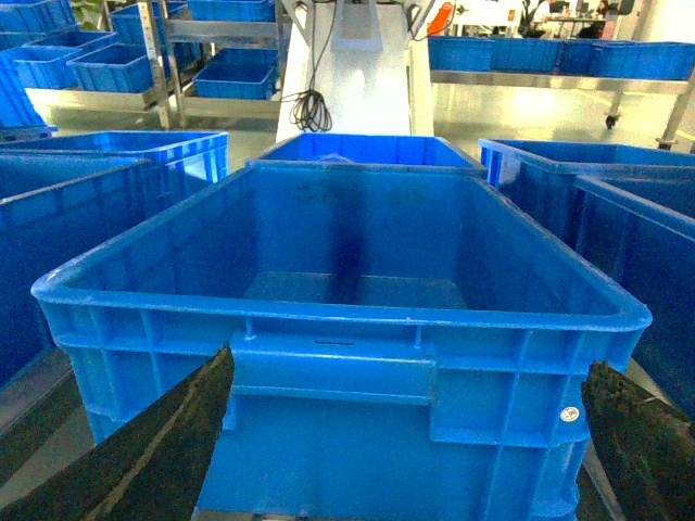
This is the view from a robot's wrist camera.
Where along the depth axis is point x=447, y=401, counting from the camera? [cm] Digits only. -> 22.8
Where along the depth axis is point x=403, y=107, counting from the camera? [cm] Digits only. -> 128.4
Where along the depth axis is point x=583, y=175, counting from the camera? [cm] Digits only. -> 60.4
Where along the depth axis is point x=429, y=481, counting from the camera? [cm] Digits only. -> 25.3
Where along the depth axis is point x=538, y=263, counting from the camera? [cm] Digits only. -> 33.9
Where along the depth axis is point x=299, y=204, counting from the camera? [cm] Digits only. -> 61.0
